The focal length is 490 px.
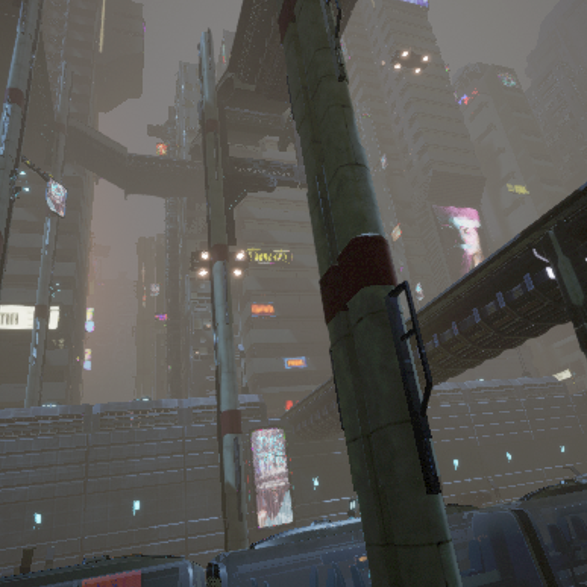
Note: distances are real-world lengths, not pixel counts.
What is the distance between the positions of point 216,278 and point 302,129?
14288 millimetres

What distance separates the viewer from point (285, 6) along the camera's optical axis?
46.1ft

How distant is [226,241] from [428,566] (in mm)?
21634

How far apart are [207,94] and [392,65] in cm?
5627

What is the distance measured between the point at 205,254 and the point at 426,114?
166 ft

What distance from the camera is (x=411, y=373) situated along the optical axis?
8.27m

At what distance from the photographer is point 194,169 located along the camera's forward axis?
5029 cm

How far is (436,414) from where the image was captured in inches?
1600

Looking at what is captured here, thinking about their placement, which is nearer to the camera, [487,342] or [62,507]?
[487,342]

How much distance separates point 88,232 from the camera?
2533 inches

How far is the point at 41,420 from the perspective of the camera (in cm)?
3245

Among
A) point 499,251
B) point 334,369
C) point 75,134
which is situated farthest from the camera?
point 75,134

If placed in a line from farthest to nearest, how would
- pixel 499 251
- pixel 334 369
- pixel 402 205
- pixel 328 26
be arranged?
pixel 402 205, pixel 499 251, pixel 328 26, pixel 334 369

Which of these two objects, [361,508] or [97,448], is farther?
[97,448]

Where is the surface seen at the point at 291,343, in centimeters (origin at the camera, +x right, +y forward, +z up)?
(-2, 5044, -509)

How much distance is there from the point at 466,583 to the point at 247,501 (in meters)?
24.3

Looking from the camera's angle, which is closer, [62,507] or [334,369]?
[334,369]

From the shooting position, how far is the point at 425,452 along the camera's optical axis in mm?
7736

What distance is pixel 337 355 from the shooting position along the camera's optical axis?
10241 millimetres

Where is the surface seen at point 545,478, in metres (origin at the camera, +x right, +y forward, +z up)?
(21.83, 41.38, -15.91)

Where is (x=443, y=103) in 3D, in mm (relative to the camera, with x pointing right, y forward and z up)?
(23470, 73529, 29549)

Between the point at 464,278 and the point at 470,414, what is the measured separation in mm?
28932

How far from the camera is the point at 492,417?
42188mm
